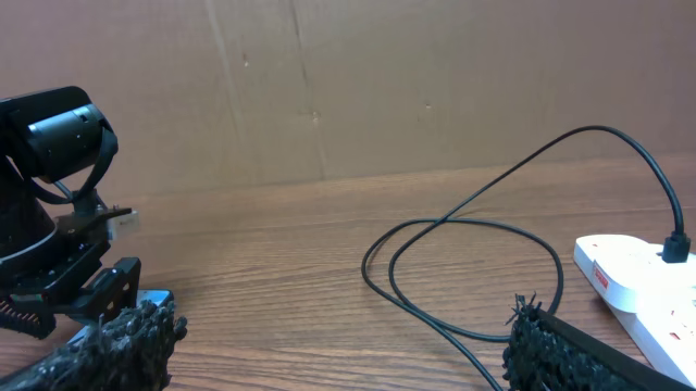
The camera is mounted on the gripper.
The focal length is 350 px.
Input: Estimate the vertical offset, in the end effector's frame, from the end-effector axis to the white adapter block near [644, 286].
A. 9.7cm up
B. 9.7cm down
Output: B.
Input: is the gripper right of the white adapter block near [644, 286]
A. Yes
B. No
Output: B.
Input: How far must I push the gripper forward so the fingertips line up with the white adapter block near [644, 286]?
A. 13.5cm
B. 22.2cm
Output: A.
